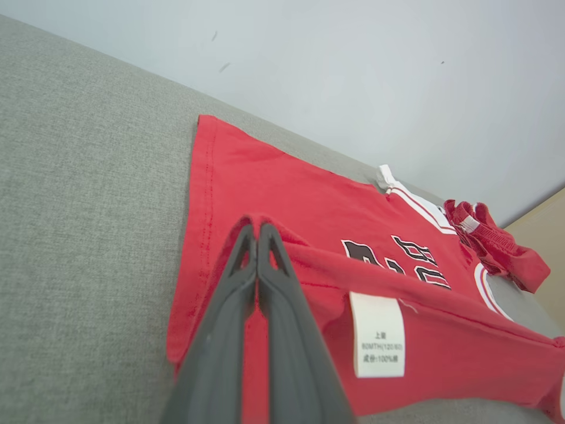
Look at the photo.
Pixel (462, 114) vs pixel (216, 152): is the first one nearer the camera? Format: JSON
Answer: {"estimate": false}
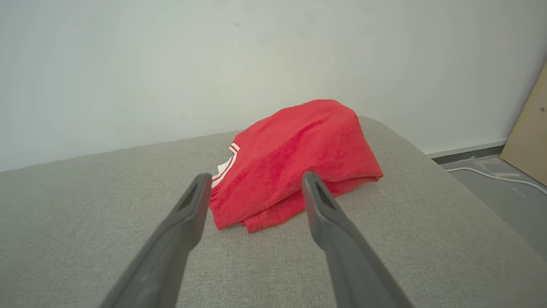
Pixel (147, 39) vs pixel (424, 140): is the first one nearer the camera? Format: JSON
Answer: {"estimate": true}
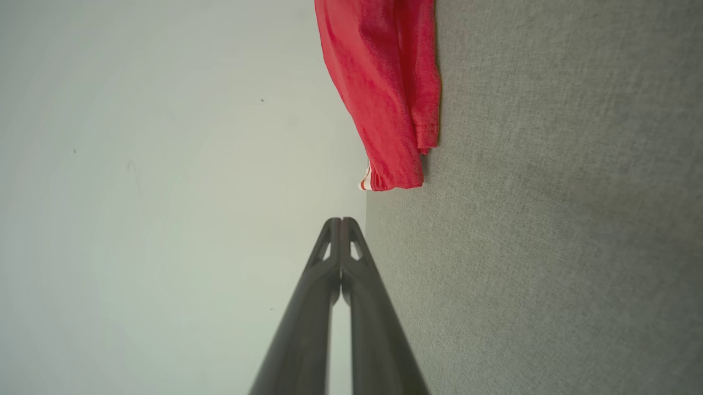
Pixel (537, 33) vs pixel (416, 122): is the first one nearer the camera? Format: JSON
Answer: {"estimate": true}
